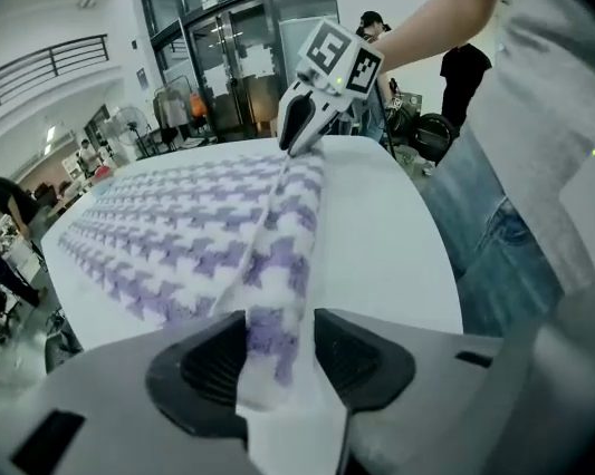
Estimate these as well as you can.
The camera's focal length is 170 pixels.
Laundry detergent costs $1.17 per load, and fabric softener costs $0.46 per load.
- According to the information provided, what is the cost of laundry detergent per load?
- $1.17 per load
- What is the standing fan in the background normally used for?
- It is normally used to circulate air and keep people cool.
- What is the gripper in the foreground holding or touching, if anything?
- A purple and white patterned towel
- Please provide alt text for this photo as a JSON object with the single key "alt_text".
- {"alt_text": "Two grippers handle the edge of a purple and white patterned cloth on a white table in a busy indoor workspace."}
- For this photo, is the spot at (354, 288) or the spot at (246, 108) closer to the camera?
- The spot at (354, 288).
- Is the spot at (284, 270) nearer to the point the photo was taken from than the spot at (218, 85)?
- Yes.
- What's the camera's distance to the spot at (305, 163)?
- About 0.225m.
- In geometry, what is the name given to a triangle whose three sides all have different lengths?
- A scalene triangle
